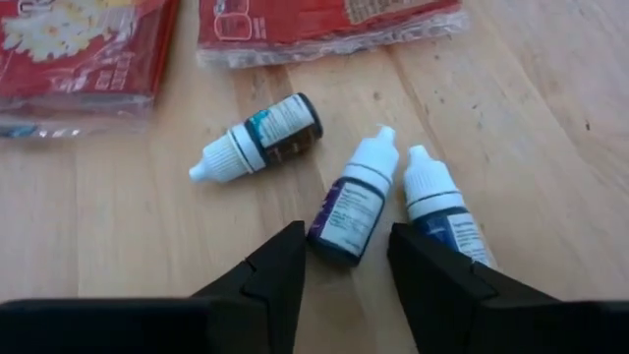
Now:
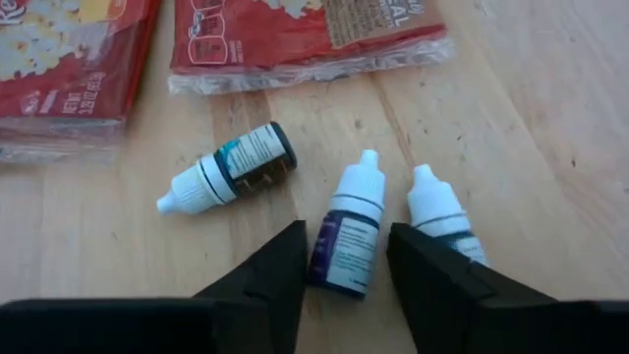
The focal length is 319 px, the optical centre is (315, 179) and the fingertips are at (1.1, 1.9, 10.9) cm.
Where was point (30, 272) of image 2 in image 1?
[67, 244]
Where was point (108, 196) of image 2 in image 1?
[140, 168]
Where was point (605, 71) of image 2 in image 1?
[614, 41]
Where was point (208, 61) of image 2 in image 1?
[234, 37]
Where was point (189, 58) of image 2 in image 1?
[215, 34]
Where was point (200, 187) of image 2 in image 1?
[232, 155]
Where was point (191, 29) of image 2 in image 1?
[216, 8]
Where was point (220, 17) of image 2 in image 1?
out of view
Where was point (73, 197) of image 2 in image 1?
[106, 170]
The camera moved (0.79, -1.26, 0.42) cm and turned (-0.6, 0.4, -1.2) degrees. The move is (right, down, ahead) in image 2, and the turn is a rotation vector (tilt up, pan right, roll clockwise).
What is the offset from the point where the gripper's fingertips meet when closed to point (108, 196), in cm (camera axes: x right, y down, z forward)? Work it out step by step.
In image 1: (140, 168)
Lens distortion: small
With the camera's turn undone = (140, 168) rotated by (0.6, -0.4, 1.2) degrees = (137, 161)
Shift in y = 161 - 196 = -35 px
Pixels from centre = 161 - 179 = -18 px
Depth = (focal length * move down - pixels from centre * move ahead) / shift = (319 * (-1.26) - (-18) * 0.42) / (-35) = (-401.94 - (-7.56)) / (-35) = -394.38 / (-35) = 11.3 cm
Right of the camera = (x - centre x) * depth / focal length = (108 - 315) * 11.3 / 319 = -7.3 cm
Down from the camera = (y - centre y) * depth / focal length = (196 - 179) * 11.3 / 319 = 0.6 cm
From the fingertips = (right, down, depth) - fingertips = (-7.3, 0.6, 11.3) - (1.1, 1.9, 10.9) = (-8.4, -1.3, 0.4) cm
Between the fingers? no
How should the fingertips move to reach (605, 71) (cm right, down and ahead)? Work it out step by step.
In image 1: (614, 41)
Lens distortion: small
With the camera's turn undone = (614, 41) rotated by (0.6, -0.4, 1.2) degrees = (614, 44)
Shift in y = 44 - 71 = -27 px
Pixels from centre = 44 - 179 = -135 px
Depth = (focal length * move down - pixels from centre * move ahead) / shift = (319 * (-1.26) - (-135) * 0.42) / (-27) = (-401.94 - (-56.7)) / (-27) = -345.24 / (-27) = 12.8 cm
Right of the camera ~ 11.8 cm
Down from the camera ~ -4.4 cm
From the fingertips = (right, down, depth) - fingertips = (11.8, -4.4, 12.8) - (1.1, 1.9, 10.9) = (10.7, -6.3, 1.9) cm
Between the fingers? no
